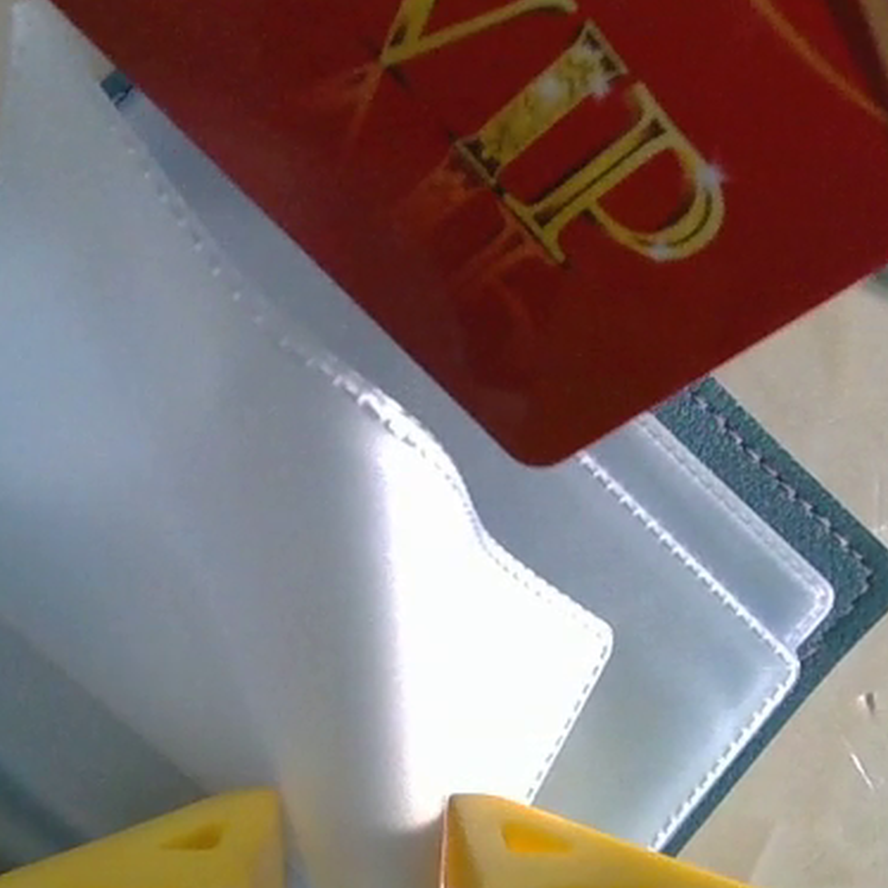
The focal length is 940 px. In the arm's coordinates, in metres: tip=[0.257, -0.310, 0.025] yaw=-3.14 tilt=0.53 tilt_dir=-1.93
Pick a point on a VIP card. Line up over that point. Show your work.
VIP card: pixel (563, 136)
Where the gripper would land: (360, 833)
Offset right in the picture ≈ 0.004 m
Offset up in the picture ≈ 0.055 m
Picture right, in the arm's axes = (cos(yaw), sin(yaw)) = (cos(-3.14), sin(-3.14)) = (-1.000, -0.002)
Picture up, in the arm's axes = (-sin(yaw), cos(yaw)) = (0.002, -1.000)
Move = offset right × picture right + offset up × picture up = 0.004 × (-1.000, -0.002) + 0.055 × (0.002, -1.000) = (-0.004, -0.055) m
Goal = tip + move = (0.257, -0.310) + (-0.004, -0.055) = (0.253, -0.365) m
Length of the move = √((-0.004)² + (-0.055)²) = 0.055 m
Already lined up (within 0.02 m)? 0.055 ≥ 0.02, so no
